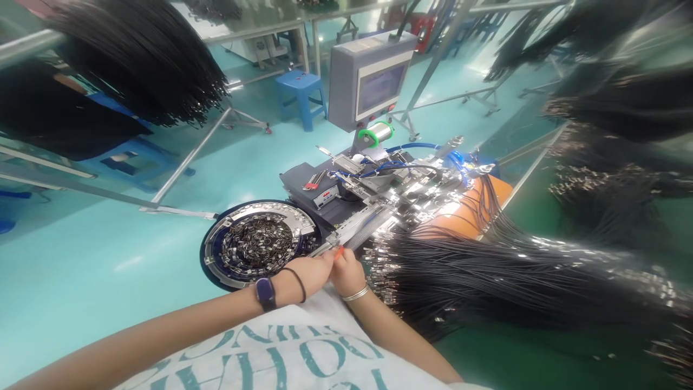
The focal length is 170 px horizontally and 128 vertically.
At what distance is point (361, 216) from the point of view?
514 millimetres

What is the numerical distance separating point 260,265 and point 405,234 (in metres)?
0.42

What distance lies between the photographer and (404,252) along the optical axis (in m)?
0.46

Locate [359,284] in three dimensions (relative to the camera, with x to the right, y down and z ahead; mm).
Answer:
(38, 237, 335)

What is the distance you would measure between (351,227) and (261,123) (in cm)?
168.7

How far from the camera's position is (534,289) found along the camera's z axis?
14.76 inches

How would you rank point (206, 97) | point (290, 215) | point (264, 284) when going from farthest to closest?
point (206, 97) → point (290, 215) → point (264, 284)

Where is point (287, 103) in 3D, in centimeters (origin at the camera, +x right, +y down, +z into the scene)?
(-47.5, -110.2, 155.8)

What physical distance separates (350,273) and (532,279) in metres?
0.43

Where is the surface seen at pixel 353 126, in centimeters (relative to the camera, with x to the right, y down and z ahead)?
(4.1, -26.7, 50.3)

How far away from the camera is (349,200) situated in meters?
0.68

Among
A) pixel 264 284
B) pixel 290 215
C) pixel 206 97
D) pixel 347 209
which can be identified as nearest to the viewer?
pixel 264 284

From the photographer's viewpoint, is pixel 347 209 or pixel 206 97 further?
pixel 206 97

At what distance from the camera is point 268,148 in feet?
6.29

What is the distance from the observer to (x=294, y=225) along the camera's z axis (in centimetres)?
45.6

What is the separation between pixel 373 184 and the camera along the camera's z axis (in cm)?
55.3

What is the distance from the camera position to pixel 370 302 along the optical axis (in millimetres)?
320

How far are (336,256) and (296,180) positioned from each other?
37.6 centimetres

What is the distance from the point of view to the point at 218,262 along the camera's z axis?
0.41m

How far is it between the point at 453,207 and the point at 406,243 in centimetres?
23.4

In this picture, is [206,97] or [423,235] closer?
[423,235]

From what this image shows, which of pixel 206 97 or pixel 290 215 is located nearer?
pixel 290 215

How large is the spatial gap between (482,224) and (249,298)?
2.115ft
